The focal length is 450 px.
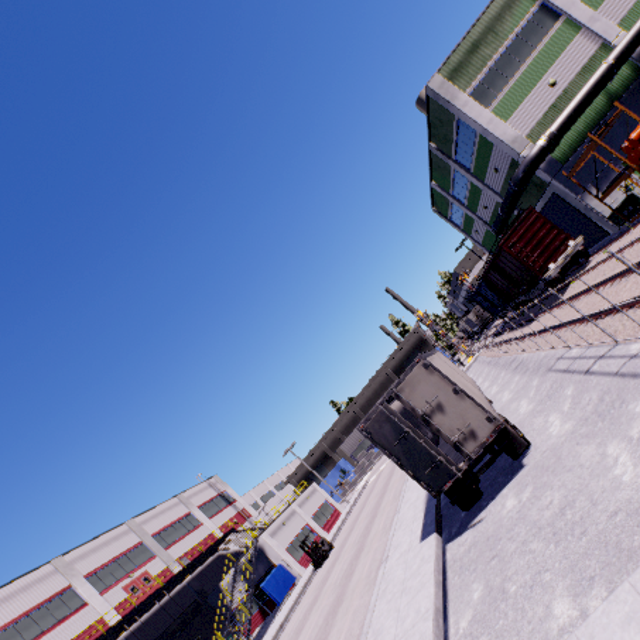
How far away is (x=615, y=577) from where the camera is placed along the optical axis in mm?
5179

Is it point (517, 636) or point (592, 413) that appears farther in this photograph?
point (592, 413)

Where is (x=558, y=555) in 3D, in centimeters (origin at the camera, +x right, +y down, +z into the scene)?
(387, 384, 665)

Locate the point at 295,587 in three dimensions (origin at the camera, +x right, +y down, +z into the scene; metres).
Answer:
(-1.83, 20.96, 33.52)

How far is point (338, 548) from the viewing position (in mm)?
30726

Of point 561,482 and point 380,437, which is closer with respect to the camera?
point 561,482

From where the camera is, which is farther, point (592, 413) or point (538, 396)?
point (538, 396)

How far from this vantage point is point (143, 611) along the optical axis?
33.1m

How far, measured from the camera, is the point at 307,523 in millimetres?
44511

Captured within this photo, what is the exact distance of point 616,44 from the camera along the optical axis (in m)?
27.3

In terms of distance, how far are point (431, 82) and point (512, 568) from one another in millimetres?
29852

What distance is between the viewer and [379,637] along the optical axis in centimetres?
946

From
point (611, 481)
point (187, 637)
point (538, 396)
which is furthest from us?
point (187, 637)

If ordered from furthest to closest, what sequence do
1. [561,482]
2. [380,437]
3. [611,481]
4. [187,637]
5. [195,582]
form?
1. [195,582]
2. [187,637]
3. [380,437]
4. [561,482]
5. [611,481]

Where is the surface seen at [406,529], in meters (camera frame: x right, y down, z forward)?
(3.12, 7.59, 15.36)

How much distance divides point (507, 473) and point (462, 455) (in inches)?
68.6

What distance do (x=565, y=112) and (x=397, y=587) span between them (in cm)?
2743

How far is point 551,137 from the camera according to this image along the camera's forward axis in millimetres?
26482

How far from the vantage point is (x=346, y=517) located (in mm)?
42808

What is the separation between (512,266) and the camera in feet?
97.7

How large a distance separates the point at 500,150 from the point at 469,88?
4.25m

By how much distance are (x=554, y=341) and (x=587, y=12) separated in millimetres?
22584

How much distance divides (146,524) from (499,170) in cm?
4293
